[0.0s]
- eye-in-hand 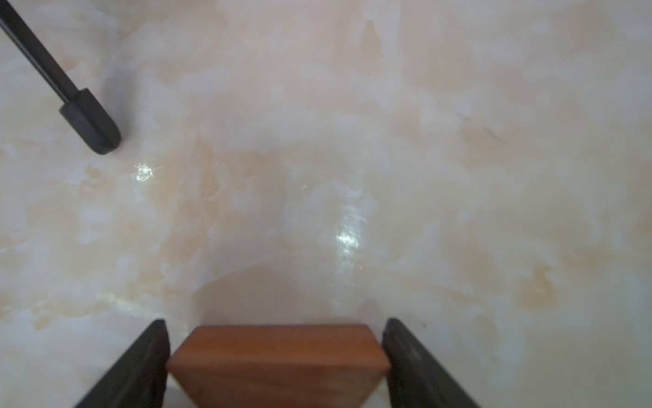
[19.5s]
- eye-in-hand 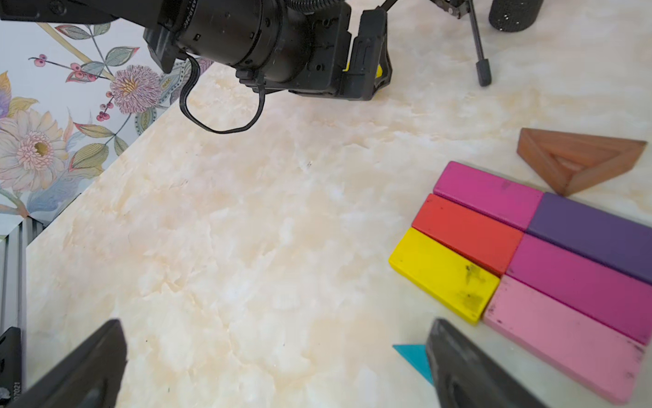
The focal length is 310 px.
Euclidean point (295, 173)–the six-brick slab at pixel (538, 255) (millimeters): 201
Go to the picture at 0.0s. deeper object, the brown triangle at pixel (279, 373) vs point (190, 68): point (190, 68)
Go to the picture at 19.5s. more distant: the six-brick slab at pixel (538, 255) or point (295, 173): point (295, 173)
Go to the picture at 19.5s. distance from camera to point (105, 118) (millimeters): 484
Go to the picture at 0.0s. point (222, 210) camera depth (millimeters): 113
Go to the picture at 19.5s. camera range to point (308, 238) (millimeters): 286
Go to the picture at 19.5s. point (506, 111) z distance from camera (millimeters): 284
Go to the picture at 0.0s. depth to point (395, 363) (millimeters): 94
